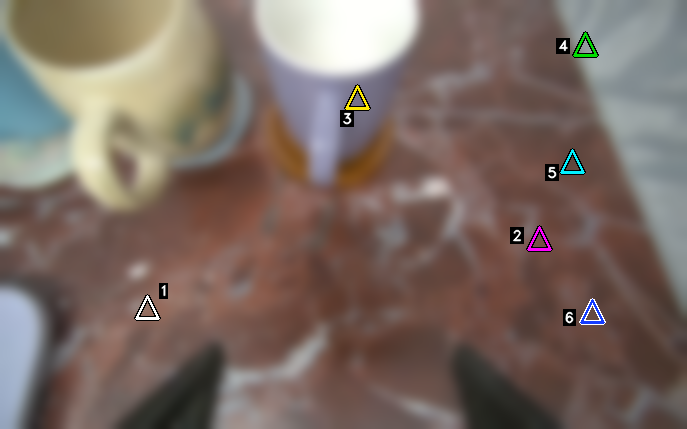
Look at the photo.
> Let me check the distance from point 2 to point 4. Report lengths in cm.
around 31.3 cm
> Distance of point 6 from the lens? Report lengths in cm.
around 17.9 cm
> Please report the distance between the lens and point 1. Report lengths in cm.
around 16.9 cm
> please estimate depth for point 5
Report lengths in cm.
around 21.9 cm
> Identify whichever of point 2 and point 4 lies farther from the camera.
point 4
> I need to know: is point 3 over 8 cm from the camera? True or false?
true
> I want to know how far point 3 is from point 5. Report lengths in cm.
around 22.3 cm
